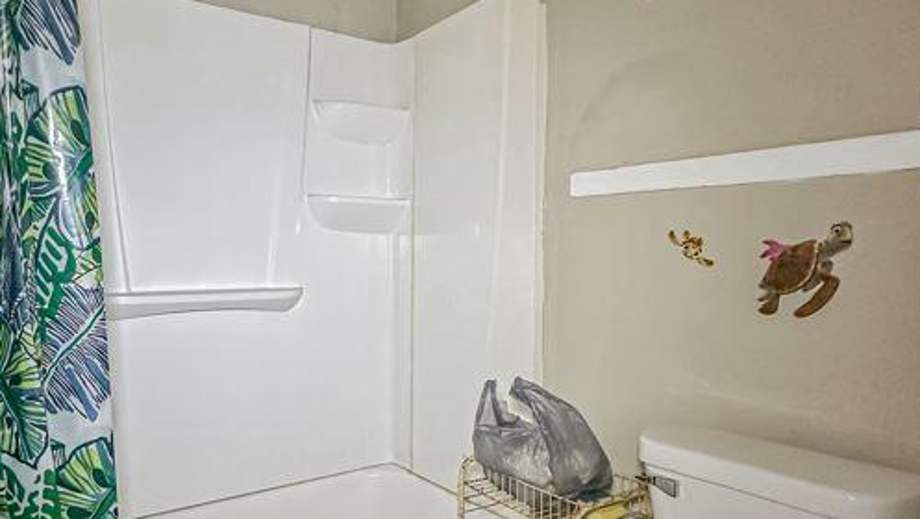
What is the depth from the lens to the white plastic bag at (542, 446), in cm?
149.6
